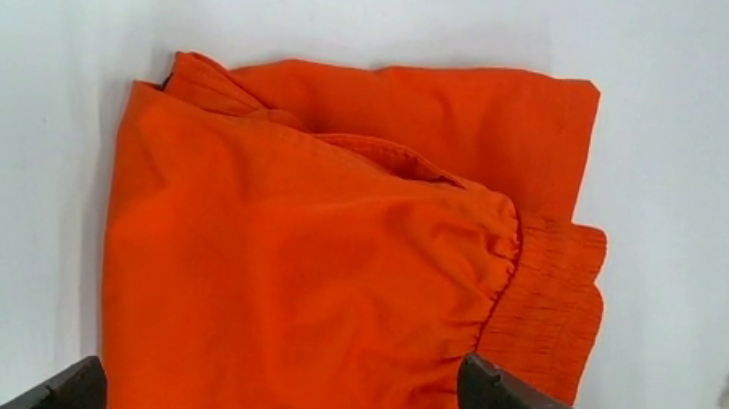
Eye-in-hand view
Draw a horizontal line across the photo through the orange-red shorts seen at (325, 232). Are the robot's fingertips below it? yes
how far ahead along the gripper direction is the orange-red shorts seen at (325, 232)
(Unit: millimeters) about 135 mm
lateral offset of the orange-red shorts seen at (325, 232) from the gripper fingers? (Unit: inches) 1.0 in right
